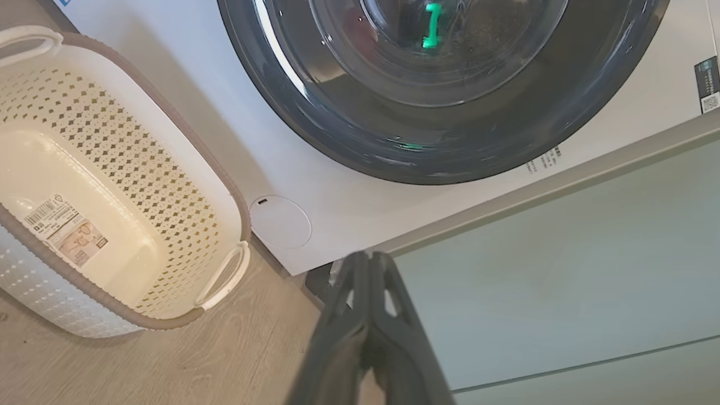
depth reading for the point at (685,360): 28.0 inches
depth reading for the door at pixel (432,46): 19.9 inches
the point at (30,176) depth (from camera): 19.1 inches
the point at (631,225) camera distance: 22.5 inches
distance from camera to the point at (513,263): 26.0 inches
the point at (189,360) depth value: 22.2 inches
